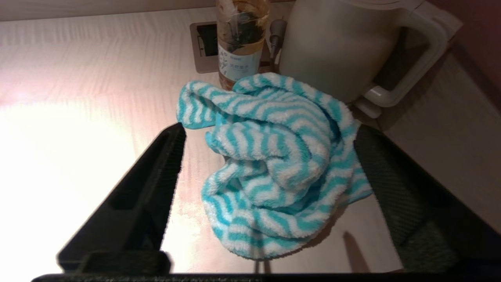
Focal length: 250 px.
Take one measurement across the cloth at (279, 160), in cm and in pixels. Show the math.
True span ≈ 21.3 cm
Endpoints: (253, 75), (305, 244)
Span in the image = √((305 - 253)² + (244 - 75)²) = 177 px
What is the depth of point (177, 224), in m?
0.314
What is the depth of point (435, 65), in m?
0.283
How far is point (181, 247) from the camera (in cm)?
30.2
